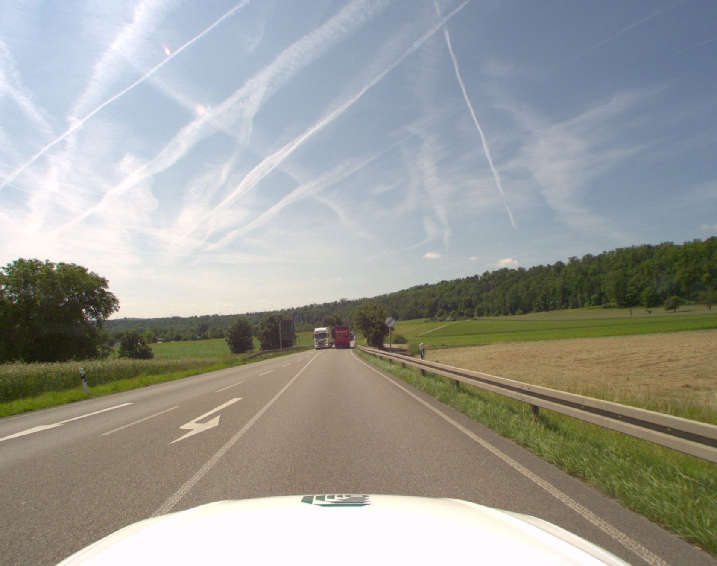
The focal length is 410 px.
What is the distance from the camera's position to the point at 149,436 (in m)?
6.28

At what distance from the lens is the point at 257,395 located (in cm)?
1094

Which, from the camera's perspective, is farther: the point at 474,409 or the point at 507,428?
the point at 474,409

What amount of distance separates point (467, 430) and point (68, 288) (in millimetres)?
60653

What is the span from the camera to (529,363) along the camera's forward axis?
174ft

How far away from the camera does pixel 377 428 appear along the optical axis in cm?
671

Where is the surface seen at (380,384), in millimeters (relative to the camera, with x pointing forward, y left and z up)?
(13203, -684, -3288)

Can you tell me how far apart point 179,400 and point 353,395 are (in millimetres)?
4720

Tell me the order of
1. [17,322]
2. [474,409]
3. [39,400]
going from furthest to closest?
[17,322] → [39,400] → [474,409]

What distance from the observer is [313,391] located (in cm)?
1202

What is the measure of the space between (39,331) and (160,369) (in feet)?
130

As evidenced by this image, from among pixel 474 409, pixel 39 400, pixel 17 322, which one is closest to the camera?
pixel 474 409

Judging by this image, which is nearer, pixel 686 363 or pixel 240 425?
pixel 240 425

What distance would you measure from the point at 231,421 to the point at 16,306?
6073cm

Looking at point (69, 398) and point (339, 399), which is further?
point (69, 398)

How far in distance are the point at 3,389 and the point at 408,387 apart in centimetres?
1250

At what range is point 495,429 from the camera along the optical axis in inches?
257

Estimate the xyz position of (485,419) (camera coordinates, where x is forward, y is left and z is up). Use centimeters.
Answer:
(704, -217, -232)

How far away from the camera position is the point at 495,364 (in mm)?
54576

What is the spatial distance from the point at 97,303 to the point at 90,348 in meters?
6.47

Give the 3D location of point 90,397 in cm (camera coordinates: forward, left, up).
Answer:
(1225, 853, -359)

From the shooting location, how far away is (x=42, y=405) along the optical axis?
10360 mm

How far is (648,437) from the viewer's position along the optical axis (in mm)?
4078
